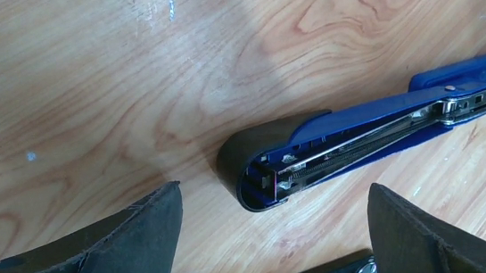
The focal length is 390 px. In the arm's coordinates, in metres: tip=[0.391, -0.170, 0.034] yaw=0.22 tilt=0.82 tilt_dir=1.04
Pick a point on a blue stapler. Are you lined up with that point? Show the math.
Blue stapler: pixel (302, 149)
Where the gripper would land if it went straight down: (273, 189)
Gap right in the image: about 0.016 m
Gap up in the image: about 0.012 m
Image right, in the arm's axes = (cos(yaw), sin(yaw)) = (cos(0.22), sin(0.22)) = (0.976, 0.218)
Image up, in the arm's axes = (-sin(yaw), cos(yaw)) = (-0.218, 0.976)
Move = gap right * image right + gap up * image up = 0.016 * (0.976, 0.218) + 0.012 * (-0.218, 0.976) = (0.013, 0.015) m
Goal = tip + move = (0.391, -0.170) + (0.013, 0.015) = (0.404, -0.155) m
Length of the move = sqrt(0.013^2 + 0.015^2) = 0.01985 m
Lined up (within 0.02 m)? 0.01985 < 0.02, so yes
